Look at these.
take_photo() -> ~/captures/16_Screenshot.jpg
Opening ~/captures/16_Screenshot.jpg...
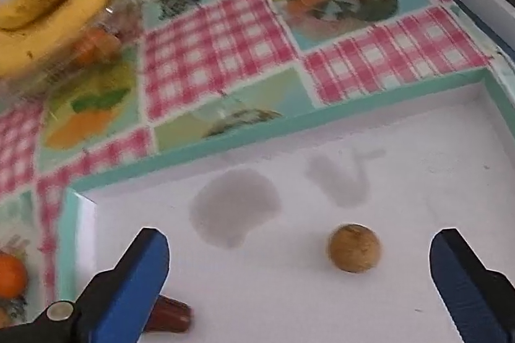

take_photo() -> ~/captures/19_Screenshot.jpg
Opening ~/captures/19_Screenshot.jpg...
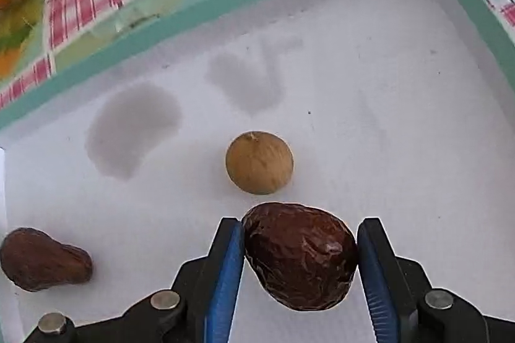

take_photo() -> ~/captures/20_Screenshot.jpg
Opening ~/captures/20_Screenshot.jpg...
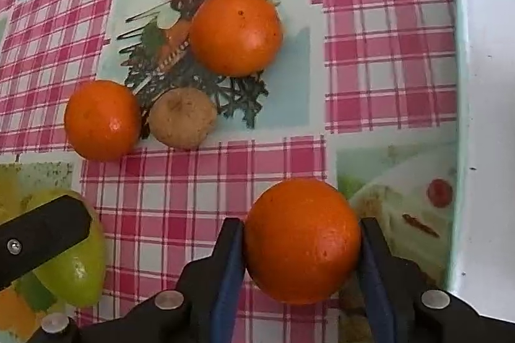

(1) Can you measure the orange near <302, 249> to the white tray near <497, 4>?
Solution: ~4.8 inches
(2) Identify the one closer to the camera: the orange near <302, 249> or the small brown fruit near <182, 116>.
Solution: The orange
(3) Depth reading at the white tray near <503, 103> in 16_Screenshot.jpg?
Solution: ~8.0 inches
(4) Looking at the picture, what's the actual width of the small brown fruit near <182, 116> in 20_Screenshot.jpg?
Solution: ~1.0 inches
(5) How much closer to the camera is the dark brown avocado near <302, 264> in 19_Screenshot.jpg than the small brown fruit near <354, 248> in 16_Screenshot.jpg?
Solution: 2.9 inches
